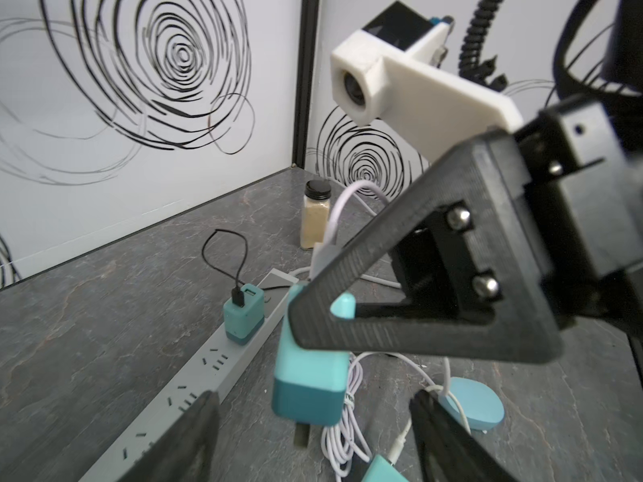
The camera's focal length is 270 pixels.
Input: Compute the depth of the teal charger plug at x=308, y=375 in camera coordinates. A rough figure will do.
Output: 0.09 m.
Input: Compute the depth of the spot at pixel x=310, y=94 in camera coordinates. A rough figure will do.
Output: 0.70 m.
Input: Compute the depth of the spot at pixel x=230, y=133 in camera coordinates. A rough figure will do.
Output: 0.58 m.
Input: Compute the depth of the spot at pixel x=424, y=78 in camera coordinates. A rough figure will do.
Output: 0.11 m.
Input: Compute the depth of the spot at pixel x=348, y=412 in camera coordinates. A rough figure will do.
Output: 0.27 m.
